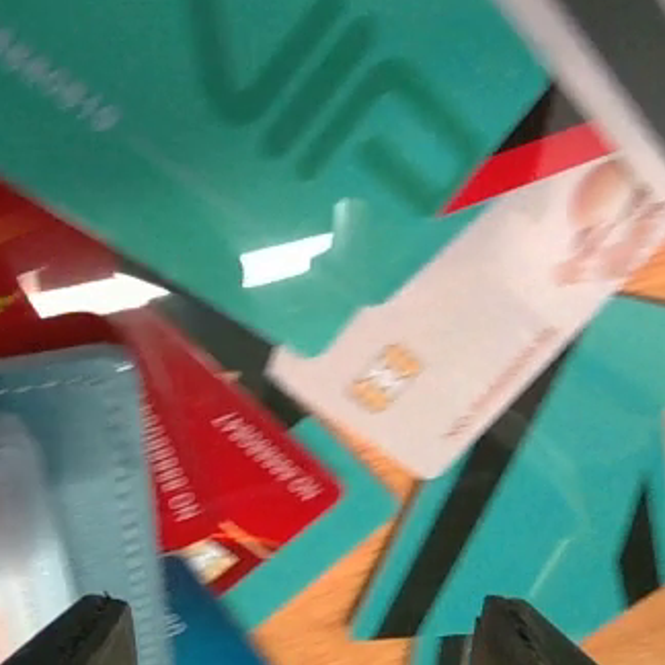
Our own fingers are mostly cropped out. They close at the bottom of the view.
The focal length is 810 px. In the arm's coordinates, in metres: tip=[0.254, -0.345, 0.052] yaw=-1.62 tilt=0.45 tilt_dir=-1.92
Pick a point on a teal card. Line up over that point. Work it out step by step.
Teal card: pixel (247, 72)
Going straight down, the gripper lands at: (203, 453)
Offset right in the image ≈ 0.009 m
Offset up in the image ≈ 0.057 m
Image right, in the arm's axes = (cos(yaw), sin(yaw)) = (cos(-1.62), sin(-1.62)) = (-0.049, -0.999)
Image up, in the arm's axes = (-sin(yaw), cos(yaw)) = (0.999, -0.049)
Move = offset right × image right + offset up × image up = 0.009 × (-0.049, -0.999) + 0.057 × (0.999, -0.049) = (0.057, -0.012) m
New position = tip + move = (0.254, -0.345) + (0.057, -0.012) = (0.311, -0.357) m
Distance to move = √(0.057² + (-0.012)²) = 0.058 m
Lined up already (within 0.02 m)? 0.058 ≥ 0.02, so no
